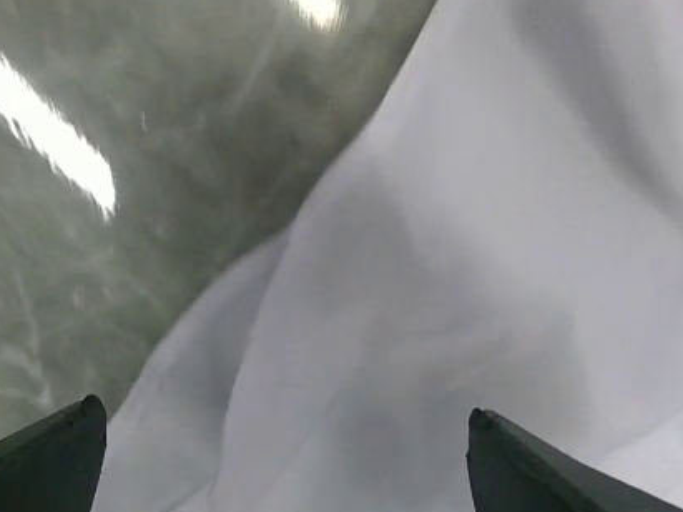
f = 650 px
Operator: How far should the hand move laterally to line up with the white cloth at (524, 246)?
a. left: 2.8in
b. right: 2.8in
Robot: b.
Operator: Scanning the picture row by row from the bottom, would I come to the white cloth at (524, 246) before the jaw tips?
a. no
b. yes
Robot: a.
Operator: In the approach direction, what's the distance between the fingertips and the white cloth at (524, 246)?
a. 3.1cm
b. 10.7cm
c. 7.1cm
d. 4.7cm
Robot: c.
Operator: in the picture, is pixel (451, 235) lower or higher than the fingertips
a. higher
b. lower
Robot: a.
